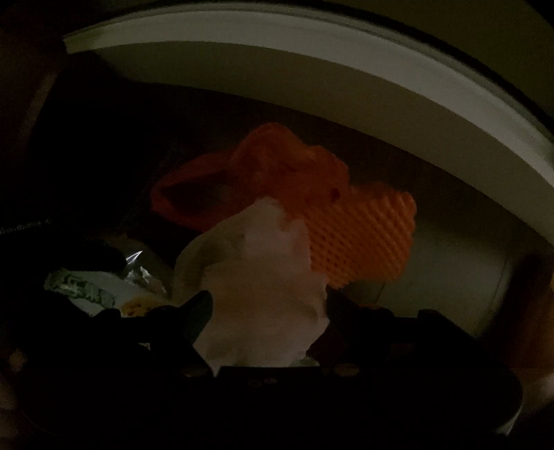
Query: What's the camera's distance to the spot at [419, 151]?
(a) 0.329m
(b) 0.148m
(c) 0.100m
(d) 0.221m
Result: (d) 0.221m
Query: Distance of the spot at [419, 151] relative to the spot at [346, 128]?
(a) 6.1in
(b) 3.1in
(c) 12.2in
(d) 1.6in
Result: (b) 3.1in
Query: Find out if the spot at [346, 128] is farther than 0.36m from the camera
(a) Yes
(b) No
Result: (b) No
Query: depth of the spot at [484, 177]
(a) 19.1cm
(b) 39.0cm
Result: (a) 19.1cm
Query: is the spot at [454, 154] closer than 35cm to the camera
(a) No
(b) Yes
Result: (b) Yes
